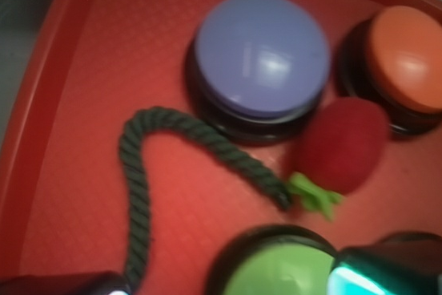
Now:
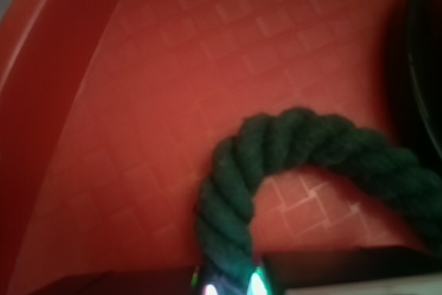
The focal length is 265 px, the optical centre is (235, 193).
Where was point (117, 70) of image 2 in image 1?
[74, 100]
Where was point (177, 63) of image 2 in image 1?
[99, 93]
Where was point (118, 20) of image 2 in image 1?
[71, 78]
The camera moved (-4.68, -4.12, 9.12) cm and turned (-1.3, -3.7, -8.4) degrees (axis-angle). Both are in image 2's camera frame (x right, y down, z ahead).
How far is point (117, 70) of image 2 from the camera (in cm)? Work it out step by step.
Same point in image 1: (74, 100)
Lens distortion: too large to triangulate
Depth ≈ 6.4 cm
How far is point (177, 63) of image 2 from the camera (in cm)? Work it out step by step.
Same point in image 1: (99, 93)
Lens distortion: too large to triangulate
Depth ≈ 6.5 cm
